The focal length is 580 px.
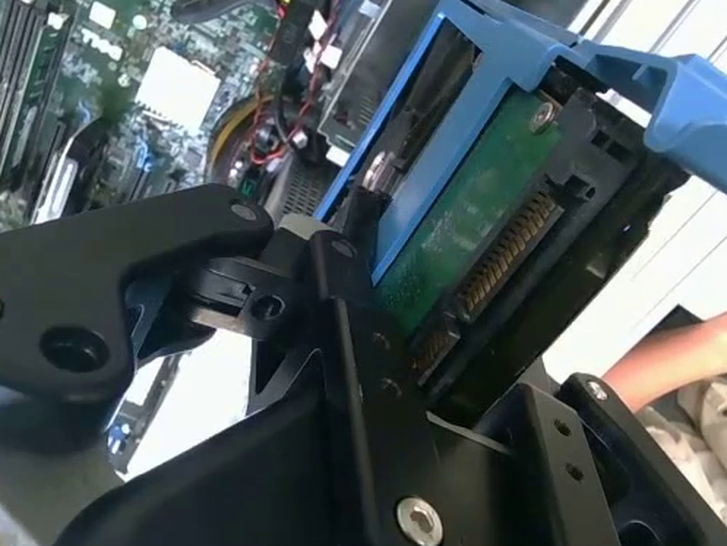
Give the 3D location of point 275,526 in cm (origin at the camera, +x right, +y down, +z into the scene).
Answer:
(-1.0, 2.8, 6.5)

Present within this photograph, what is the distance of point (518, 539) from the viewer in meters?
0.081

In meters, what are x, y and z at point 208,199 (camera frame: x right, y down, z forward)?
(-0.028, -0.013, 0.107)

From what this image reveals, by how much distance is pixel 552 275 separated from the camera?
96mm

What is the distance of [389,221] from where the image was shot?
13.9cm

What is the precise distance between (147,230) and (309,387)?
0.035m

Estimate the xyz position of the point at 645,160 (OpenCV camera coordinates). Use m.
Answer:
(0.043, -0.017, 0.085)

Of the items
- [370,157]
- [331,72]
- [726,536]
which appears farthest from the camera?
[331,72]

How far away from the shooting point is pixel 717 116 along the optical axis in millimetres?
75

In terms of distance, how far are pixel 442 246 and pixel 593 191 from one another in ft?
0.112

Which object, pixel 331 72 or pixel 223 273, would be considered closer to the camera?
pixel 223 273

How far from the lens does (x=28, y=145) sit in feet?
1.323

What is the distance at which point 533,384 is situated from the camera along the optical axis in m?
0.113

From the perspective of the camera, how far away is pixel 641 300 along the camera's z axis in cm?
49.7

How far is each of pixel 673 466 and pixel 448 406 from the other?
0.042m

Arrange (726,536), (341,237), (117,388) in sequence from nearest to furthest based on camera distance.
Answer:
1. (117,388)
2. (726,536)
3. (341,237)

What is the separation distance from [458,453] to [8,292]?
66 millimetres

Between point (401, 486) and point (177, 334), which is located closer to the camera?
point (401, 486)

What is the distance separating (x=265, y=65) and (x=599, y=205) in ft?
1.069

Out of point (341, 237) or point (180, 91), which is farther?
point (180, 91)

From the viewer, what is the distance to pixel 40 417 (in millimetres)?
64

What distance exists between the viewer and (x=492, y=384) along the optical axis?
108 millimetres
